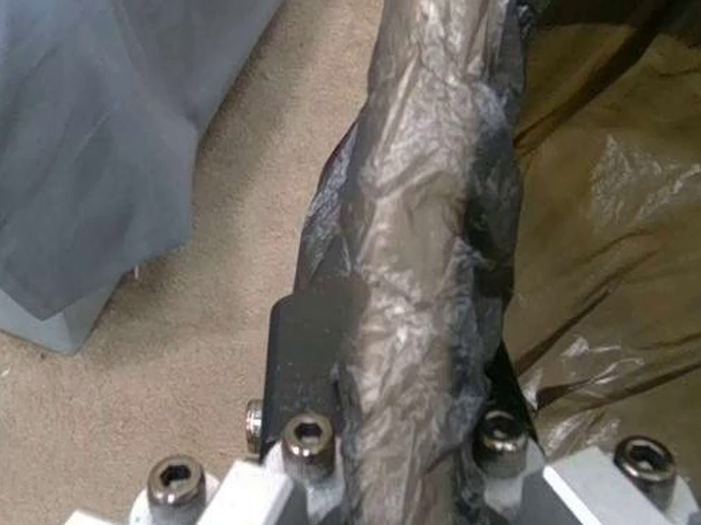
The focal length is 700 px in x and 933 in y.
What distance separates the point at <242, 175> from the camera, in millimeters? Close to 742mm.
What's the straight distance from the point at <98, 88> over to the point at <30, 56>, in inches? Just about 1.7in.
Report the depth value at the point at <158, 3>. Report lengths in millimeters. It's roughly 487mm from the lens.
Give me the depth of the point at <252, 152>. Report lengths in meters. The point at <252, 152> sits about 0.763m away.
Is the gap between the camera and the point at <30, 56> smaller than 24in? yep
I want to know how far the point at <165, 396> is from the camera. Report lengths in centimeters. It's about 59.0cm away.
